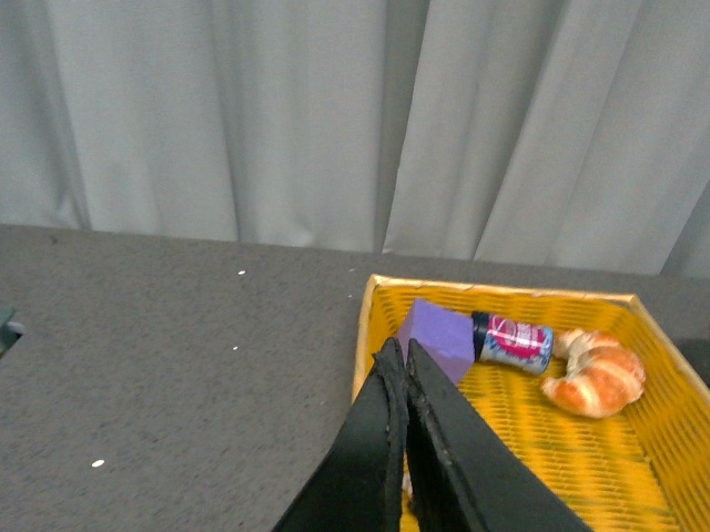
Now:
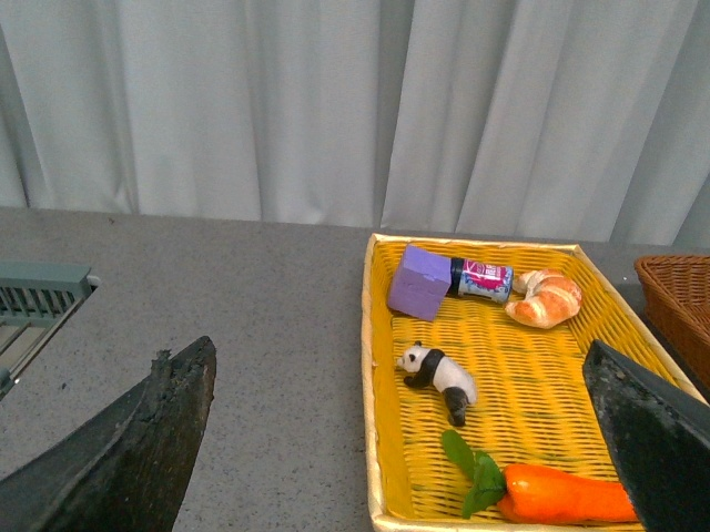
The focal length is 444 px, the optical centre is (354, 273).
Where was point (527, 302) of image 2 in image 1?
[573, 382]
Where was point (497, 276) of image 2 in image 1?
[532, 340]
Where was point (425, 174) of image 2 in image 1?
[440, 192]
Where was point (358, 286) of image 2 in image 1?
[352, 341]
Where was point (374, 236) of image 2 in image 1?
[373, 279]
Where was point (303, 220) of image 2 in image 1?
[289, 241]
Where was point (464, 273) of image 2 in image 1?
[489, 334]
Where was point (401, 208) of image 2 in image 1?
[408, 232]
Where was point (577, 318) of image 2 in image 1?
[637, 403]
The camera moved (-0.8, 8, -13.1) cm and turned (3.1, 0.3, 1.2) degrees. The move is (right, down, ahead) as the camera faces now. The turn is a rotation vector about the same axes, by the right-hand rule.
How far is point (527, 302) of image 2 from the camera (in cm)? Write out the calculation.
Same point in image 1: (573, 382)
Lens distortion: small
Without the rotation = (573, 382) rotated by (-3.1, -0.3, -1.2) degrees = (576, 403)
Disparity in y = 403 - 302 = 101 px
Pixels from centre = 403 - 273 = 130 px
Depth = (focal length * move down - pixels from centre * move ahead) / disparity = (444 * 8 - 130 * (-13.1)) / 101 = (3552 - (-1703)) / 101 = 5255 / 101 = 52.0 cm
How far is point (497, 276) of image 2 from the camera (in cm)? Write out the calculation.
Same point in image 1: (532, 340)
Lens distortion: small
Without the rotation = (532, 340) rotated by (-3.1, -0.3, -1.2) degrees = (533, 361)
Disparity in y = 361 - 276 = 85 px
Pixels from centre = 361 - 273 = 88 px
Depth = (focal length * move down - pixels from centre * move ahead) / disparity = (444 * 8 - 88 * (-13.1)) / 85 = (3552 - (-1152.8)) / 85 = 4704.8 / 85 = 55.4 cm
